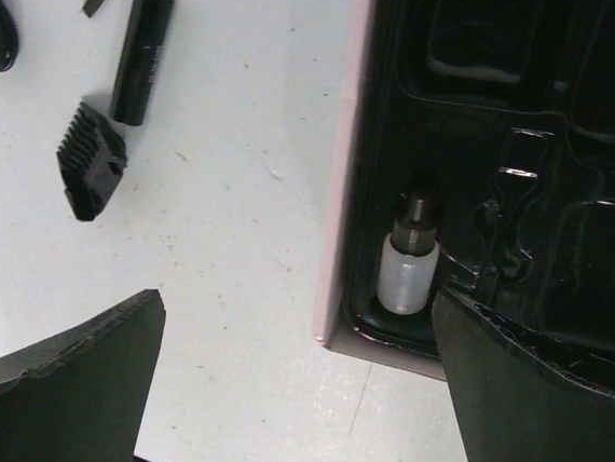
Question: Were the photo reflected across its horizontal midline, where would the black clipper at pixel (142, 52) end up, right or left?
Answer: left

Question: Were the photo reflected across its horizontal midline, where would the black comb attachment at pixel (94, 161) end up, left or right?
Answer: left

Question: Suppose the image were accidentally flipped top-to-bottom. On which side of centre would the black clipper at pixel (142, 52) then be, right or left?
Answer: left

